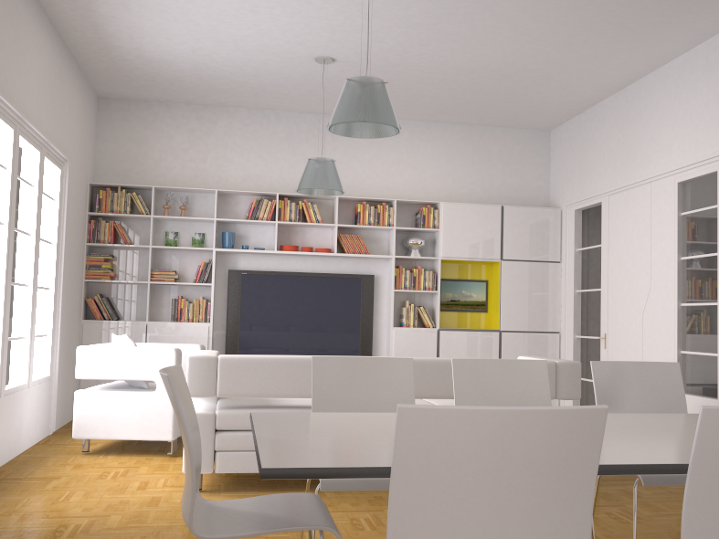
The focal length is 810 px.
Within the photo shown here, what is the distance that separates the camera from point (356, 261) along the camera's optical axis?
944cm

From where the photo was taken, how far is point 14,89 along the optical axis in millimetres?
5784

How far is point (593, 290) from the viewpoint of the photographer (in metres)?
8.70

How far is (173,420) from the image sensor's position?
632 cm

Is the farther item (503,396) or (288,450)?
(503,396)

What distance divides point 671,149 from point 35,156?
543 cm

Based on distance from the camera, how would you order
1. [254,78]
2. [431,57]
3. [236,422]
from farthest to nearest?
[254,78], [431,57], [236,422]

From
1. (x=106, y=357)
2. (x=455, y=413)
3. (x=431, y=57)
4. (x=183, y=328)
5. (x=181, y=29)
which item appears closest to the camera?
(x=455, y=413)

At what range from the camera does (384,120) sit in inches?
188

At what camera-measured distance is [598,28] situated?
6.49 m

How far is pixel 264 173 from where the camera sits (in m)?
9.43

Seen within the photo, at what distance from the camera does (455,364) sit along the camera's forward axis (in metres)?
3.80

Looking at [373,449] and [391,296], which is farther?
[391,296]

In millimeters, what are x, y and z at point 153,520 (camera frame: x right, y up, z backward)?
(-1103, -1342, -4392)

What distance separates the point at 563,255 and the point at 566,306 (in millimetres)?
627

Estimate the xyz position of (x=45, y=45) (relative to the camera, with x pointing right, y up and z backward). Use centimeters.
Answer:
(-253, 181, -663)

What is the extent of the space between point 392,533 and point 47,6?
19.7 ft

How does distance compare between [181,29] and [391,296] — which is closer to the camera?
[181,29]

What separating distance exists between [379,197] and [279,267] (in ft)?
4.77

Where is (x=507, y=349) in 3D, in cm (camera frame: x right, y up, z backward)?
(172, -93, -935)

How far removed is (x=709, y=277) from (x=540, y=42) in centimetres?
243

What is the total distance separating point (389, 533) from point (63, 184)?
651 cm

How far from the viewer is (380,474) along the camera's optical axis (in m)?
2.10
